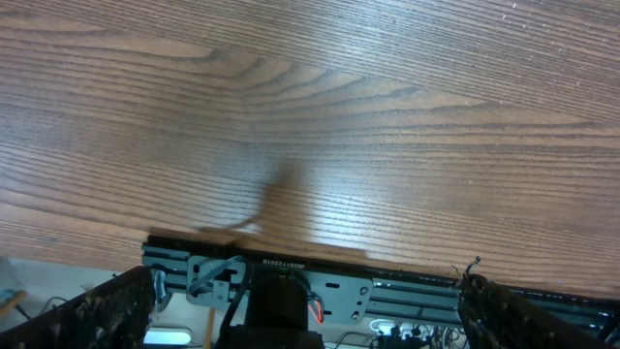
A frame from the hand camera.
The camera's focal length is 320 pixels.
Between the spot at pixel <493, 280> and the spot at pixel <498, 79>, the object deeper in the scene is the spot at pixel <493, 280>.
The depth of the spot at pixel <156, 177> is 0.319 metres.
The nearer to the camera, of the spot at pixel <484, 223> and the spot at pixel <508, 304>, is the spot at pixel <508, 304>.
